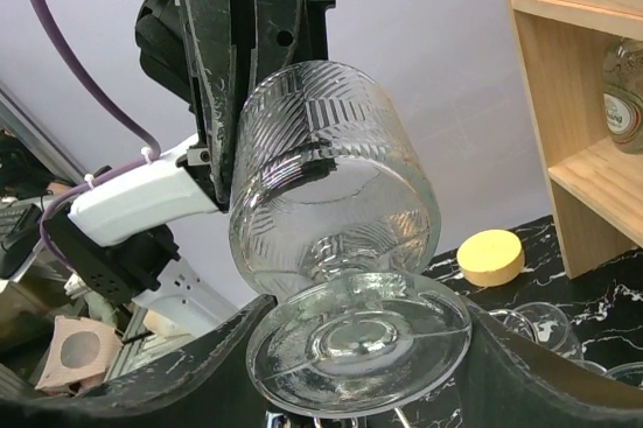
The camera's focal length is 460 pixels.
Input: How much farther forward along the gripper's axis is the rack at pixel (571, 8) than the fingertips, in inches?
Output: 12.1in.
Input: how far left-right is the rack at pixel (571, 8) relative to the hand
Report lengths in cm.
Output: From here, 16.8cm to the right.
